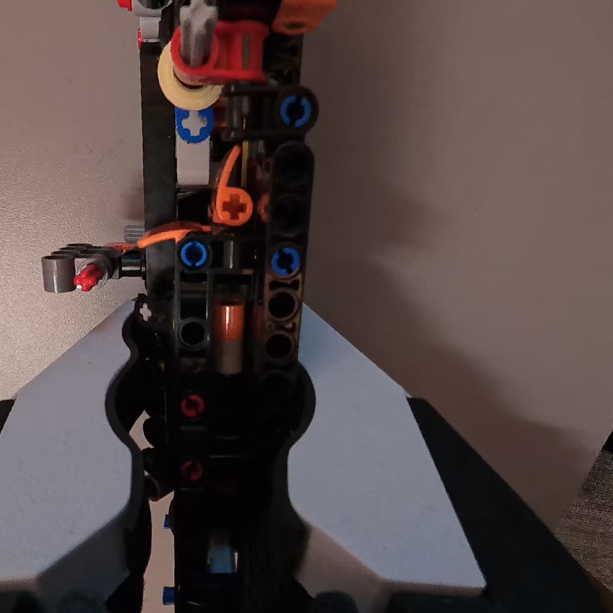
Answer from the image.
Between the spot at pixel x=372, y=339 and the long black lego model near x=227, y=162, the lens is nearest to the long black lego model near x=227, y=162.
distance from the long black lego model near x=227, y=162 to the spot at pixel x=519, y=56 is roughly 15.9 cm
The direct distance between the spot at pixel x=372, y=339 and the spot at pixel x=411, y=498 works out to 14.1 cm.
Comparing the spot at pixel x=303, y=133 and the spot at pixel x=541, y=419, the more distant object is the spot at pixel x=541, y=419.
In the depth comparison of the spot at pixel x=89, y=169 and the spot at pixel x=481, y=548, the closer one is the spot at pixel x=481, y=548.
